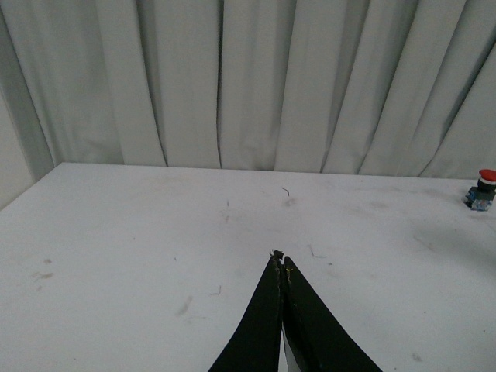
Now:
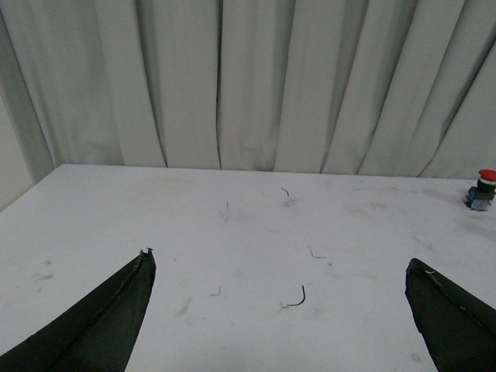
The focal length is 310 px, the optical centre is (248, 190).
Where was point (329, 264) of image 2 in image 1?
[330, 264]
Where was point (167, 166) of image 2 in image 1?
[167, 165]
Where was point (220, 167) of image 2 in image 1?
[220, 166]
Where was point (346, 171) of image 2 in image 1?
[347, 171]
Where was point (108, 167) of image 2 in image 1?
[108, 166]
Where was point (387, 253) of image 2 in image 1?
[387, 253]
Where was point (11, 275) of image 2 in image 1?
[11, 274]
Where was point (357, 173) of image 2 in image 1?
[358, 172]
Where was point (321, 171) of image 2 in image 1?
[321, 171]
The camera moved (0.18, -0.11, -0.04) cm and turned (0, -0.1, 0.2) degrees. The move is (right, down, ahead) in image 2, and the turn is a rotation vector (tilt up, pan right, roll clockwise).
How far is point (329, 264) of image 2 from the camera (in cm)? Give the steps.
In image 1: (330, 264)
Lens distortion: small
With the camera's turn undone = (330, 264) rotated by (0, 0.1, -0.2) degrees = (331, 264)
Shift in x = 331 - 329 = 2 px, too small to triangulate
Depth ~ 46.1 cm
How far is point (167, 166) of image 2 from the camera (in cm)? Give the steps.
In image 1: (167, 165)
Lens distortion: small
With the camera's turn undone = (167, 165) rotated by (0, 0.1, -0.2) degrees = (167, 165)
Shift in y = 165 - 166 = -1 px, too small to triangulate
Depth ~ 70.5 cm
